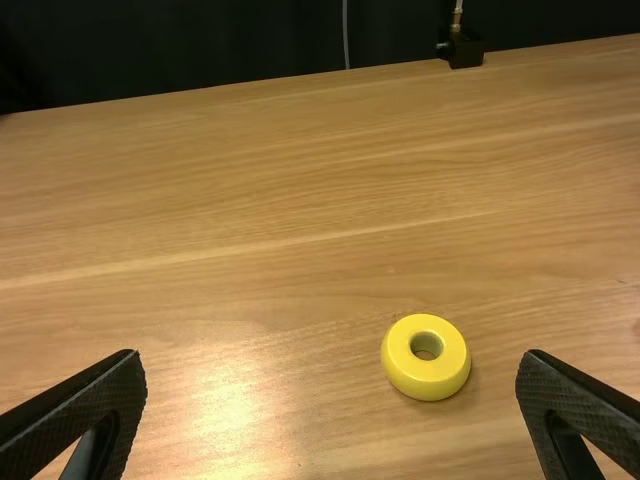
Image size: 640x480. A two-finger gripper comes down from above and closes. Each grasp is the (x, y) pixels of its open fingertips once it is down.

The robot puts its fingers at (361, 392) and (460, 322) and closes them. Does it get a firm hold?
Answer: Yes

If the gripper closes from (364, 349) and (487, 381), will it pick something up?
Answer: Yes

